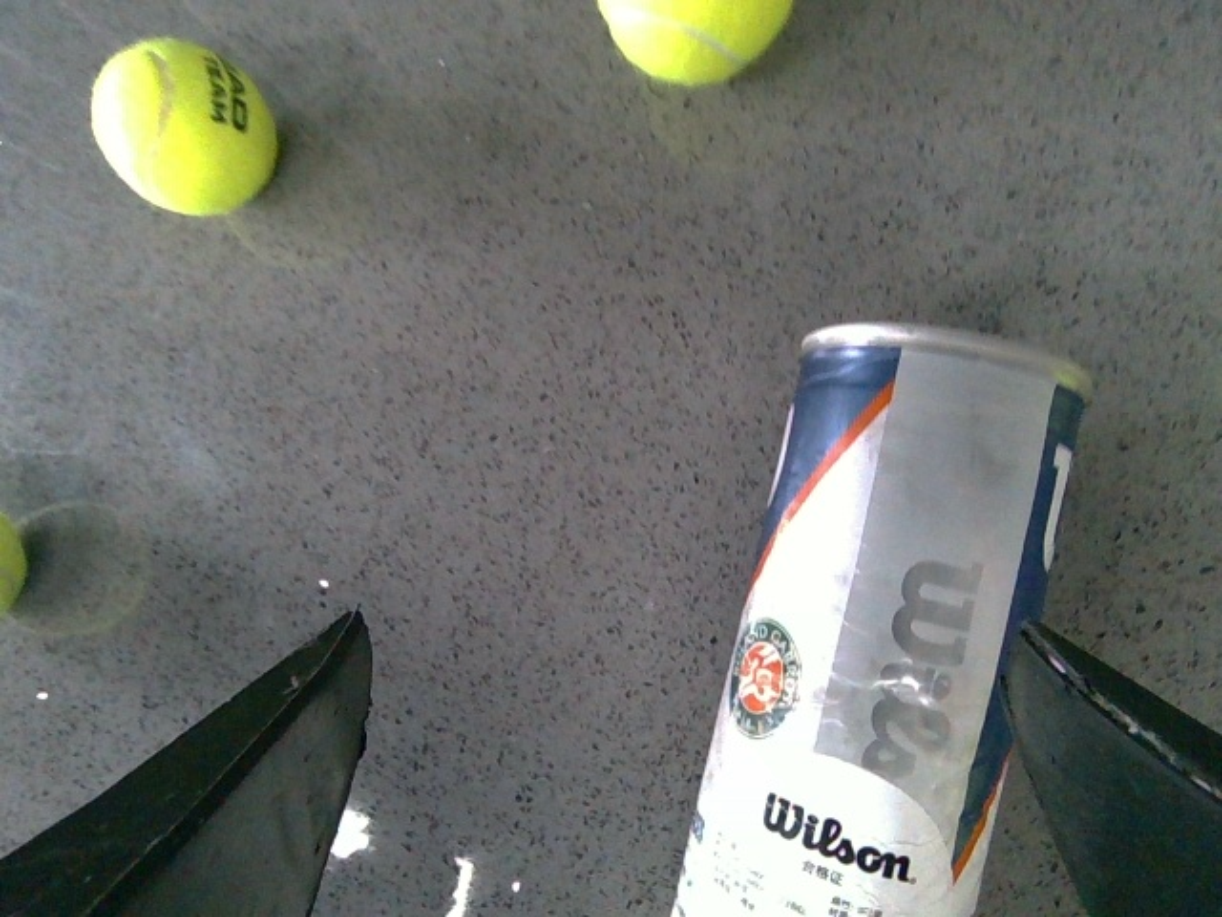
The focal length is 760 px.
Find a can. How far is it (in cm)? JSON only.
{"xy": [854, 772], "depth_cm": 17.4}
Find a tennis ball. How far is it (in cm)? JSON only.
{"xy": [184, 128], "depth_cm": 29.2}
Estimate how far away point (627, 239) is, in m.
0.289
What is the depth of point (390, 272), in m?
0.322
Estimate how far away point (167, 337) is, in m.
0.351
